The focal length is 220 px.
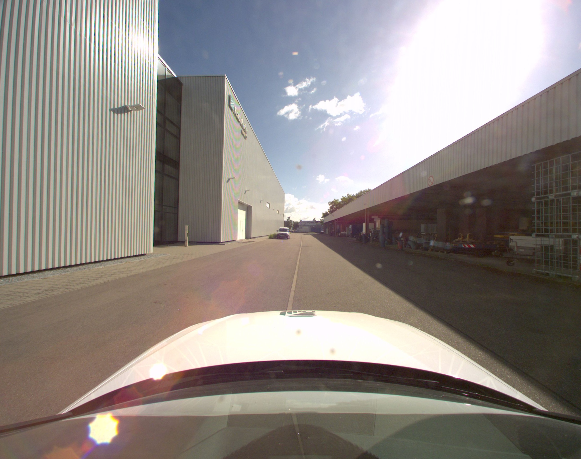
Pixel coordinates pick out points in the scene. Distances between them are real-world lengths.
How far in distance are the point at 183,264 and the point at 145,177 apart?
4514 millimetres

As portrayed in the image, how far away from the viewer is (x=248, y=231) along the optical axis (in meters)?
29.6

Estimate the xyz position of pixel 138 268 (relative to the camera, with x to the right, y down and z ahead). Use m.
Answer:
(-5.22, 1.32, 7.29)

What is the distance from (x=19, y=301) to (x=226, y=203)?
16.2m

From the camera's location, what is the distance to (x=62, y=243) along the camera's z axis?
6.35 metres

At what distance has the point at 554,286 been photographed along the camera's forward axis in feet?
18.2

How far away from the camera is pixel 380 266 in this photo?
350 inches

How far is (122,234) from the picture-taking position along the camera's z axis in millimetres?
8444

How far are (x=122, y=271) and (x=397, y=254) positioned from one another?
508 inches

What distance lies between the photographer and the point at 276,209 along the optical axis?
5576 cm

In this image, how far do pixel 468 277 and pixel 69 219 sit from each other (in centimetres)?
1221

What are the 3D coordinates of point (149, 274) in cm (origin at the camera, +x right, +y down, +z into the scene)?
(-435, 136, 652)

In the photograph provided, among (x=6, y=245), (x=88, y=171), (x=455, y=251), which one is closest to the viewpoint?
(x=6, y=245)

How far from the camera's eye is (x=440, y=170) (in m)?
11.6

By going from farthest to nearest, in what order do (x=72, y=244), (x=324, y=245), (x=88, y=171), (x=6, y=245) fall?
1. (x=324, y=245)
2. (x=88, y=171)
3. (x=72, y=244)
4. (x=6, y=245)

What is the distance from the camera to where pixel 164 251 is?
484 inches

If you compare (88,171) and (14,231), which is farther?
(88,171)

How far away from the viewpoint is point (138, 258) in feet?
29.8

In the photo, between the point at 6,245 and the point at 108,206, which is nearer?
the point at 6,245

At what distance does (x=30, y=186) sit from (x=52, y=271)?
230 centimetres

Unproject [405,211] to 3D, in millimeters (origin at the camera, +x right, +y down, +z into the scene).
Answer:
(19106, -2874, 37491)

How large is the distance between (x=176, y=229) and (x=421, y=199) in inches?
1037

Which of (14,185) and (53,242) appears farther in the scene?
(53,242)
